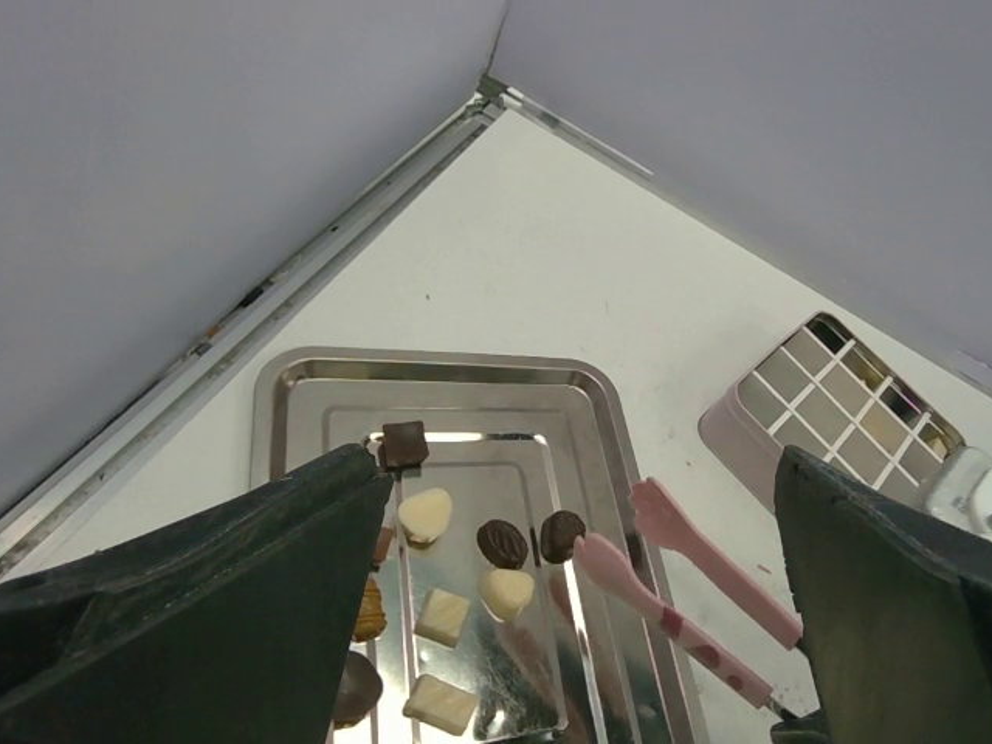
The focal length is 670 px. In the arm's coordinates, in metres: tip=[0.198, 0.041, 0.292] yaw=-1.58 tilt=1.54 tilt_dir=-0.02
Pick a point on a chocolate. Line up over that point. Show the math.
Chocolate: at (499, 541)
Going straight down, the gripper lands at: (388, 705)
Offset right in the picture ≈ 0.050 m
Offset up in the picture ≈ 0.098 m
Picture right, in the arm's axes = (cos(yaw), sin(yaw)) = (cos(-1.58), sin(-1.58)) = (-0.009, -1.000)
Picture up, in the arm's axes = (-sin(yaw), cos(yaw)) = (1.000, -0.009)
Move = offset right * picture right + offset up * picture up = 0.050 * (-0.009, -1.000) + 0.098 * (1.000, -0.009) = (0.098, -0.051) m
Goal = tip + move = (0.198, 0.041) + (0.098, -0.051) = (0.296, -0.010) m
Distance to move = sqrt(0.098^2 + (-0.051)^2) = 0.110 m
Lined up to begin with (within 0.02 m)? 0.110 >= 0.02, so no
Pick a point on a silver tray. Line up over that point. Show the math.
Silver tray: at (572, 681)
Going straight down, the gripper lands at: (388, 705)
Offset right in the picture ≈ 0.107 m
Offset up in the picture ≈ 0.023 m
Picture right, in the arm's axes = (cos(yaw), sin(yaw)) = (cos(-1.58), sin(-1.58)) = (-0.009, -1.000)
Picture up, in the arm's axes = (-sin(yaw), cos(yaw)) = (1.000, -0.009)
Move = offset right * picture right + offset up * picture up = 0.107 * (-0.009, -1.000) + 0.023 * (1.000, -0.009) = (0.022, -0.107) m
Goal = tip + move = (0.198, 0.041) + (0.022, -0.107) = (0.220, -0.066) m
Distance to move = sqrt(0.022^2 + (-0.107)^2) = 0.109 m
Lined up to begin with (within 0.02 m)? 0.109 >= 0.02, so no
